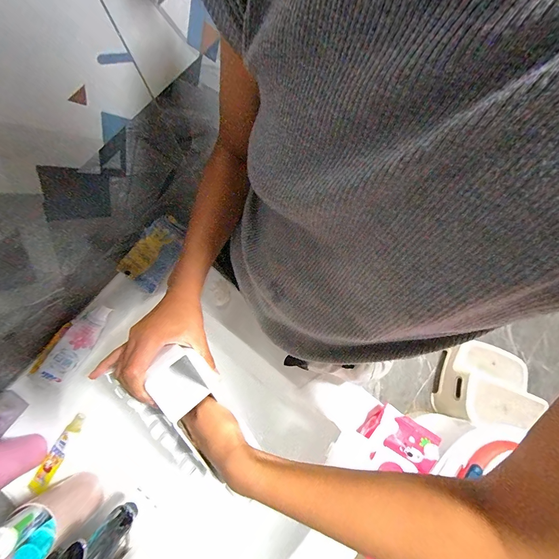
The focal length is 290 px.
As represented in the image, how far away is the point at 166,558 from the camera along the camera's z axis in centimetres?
43.7

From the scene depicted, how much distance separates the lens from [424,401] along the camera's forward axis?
117.9 cm

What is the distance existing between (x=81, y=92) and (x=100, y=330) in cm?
36.2

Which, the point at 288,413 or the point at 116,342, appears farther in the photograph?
the point at 288,413

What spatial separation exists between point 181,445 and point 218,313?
0.208 m

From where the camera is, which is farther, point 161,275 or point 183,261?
point 161,275

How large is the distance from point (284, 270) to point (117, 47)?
0.949 ft

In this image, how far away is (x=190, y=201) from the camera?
546 millimetres

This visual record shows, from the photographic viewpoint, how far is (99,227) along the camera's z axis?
43.7 centimetres

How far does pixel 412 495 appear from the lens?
8.42 inches

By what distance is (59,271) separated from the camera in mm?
430

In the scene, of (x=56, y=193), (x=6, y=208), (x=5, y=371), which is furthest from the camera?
(x=5, y=371)

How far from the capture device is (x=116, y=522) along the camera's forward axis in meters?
0.360

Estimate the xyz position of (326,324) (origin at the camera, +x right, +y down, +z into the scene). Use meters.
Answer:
(0.048, 0.046, 0.293)

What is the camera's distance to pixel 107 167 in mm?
382

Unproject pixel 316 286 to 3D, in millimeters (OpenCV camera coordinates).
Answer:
(36, 7, 288)

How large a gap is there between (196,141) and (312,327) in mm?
365

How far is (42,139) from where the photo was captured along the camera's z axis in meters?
0.301

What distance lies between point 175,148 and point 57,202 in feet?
0.597

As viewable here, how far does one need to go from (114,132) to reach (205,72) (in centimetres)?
15.5

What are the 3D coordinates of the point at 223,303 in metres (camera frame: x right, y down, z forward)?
(-0.099, 0.044, 0.520)

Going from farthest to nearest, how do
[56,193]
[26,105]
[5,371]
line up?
[5,371]
[56,193]
[26,105]

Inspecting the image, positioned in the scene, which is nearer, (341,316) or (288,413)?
(341,316)
